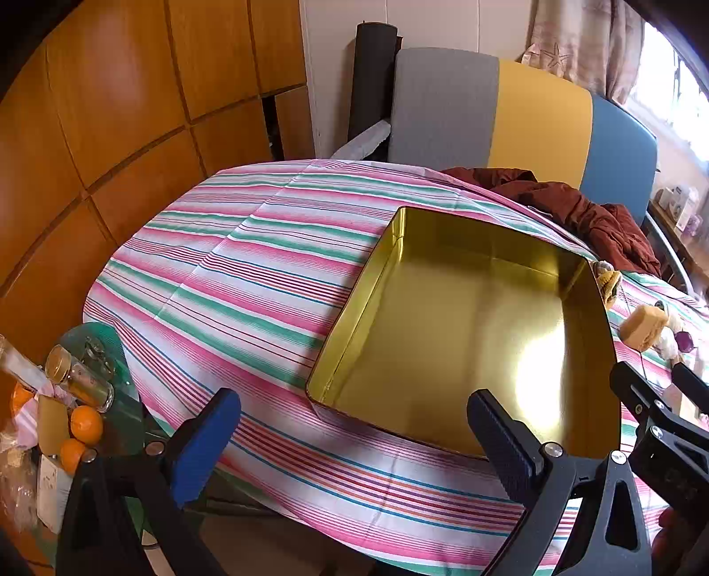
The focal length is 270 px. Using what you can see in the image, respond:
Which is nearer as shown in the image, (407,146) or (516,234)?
(516,234)

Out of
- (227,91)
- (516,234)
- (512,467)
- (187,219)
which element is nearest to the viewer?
(512,467)

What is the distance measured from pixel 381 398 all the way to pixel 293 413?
0.265 ft

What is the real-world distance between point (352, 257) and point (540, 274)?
0.271 metres

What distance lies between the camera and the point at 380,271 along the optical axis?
0.319m

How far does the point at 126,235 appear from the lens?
0.524 metres

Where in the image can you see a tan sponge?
(644, 327)

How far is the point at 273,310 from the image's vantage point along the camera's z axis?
1.019 ft

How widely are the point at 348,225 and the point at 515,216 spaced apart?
0.304 m

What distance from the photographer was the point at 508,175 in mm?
545

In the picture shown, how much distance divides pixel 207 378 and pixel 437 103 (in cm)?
105.4

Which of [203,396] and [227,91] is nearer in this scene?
[203,396]

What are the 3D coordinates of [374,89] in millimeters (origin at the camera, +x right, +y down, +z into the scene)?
(87, -892, 834)

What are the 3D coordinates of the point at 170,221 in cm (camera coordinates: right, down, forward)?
(-41.2, -20.0, 49.0)

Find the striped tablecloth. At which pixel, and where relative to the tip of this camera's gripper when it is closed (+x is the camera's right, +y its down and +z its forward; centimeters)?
(248, 275), offset (-14.2, -8.2, 22.1)

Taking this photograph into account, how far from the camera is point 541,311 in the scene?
281 millimetres

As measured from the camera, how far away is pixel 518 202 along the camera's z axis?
1.509ft

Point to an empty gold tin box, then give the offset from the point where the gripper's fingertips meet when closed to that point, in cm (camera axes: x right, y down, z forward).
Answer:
(461, 337), offset (11.4, -0.6, 13.9)

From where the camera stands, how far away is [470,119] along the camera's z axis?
28.41 inches

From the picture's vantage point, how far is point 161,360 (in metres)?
0.264
